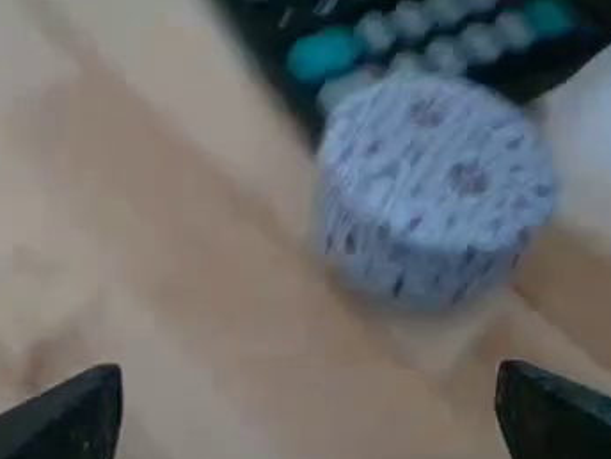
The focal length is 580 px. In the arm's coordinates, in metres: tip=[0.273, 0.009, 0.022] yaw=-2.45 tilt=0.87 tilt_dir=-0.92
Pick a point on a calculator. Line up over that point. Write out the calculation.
Calculator: at (507, 29)
Where the gripper would land: (300, 443)
Error right in the image ≈ 0.068 m
Error up in the image ≈ 0.126 m
Image right, in the arm's axes = (cos(yaw), sin(yaw)) = (cos(-2.45), sin(-2.45)) = (-0.770, -0.638)
Image up, in the arm's axes = (-sin(yaw), cos(yaw)) = (0.638, -0.770)
Move = error right × image right + error up × image up = 0.068 × (-0.770, -0.638) + 0.126 × (0.638, -0.770) = (0.028, -0.140) m
Goal = tip + move = (0.273, 0.009) + (0.028, -0.140) = (0.301, -0.131) m
Distance to move = √(0.028² + (-0.140)²) = 0.143 m
Already lined up (within 0.02 m)? 0.143 ≥ 0.02, so no
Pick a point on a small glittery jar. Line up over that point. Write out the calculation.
Small glittery jar: at (436, 200)
Where the gripper would land: (300, 443)
Error right in the image ≈ 0.033 m
Error up in the image ≈ 0.052 m
Image right, in the arm's axes = (cos(yaw), sin(yaw)) = (cos(-2.45), sin(-2.45)) = (-0.770, -0.638)
Image up, in the arm's axes = (-sin(yaw), cos(yaw)) = (0.638, -0.770)
Move = error right × image right + error up × image up = 0.033 × (-0.770, -0.638) + 0.052 × (0.638, -0.770) = (0.008, -0.061) m
Goal = tip + move = (0.273, 0.009) + (0.008, -0.061) = (0.281, -0.052) m
Distance to move = √(0.008² + (-0.061)²) = 0.062 m
Already lined up (within 0.02 m)? 0.062 ≥ 0.02, so no
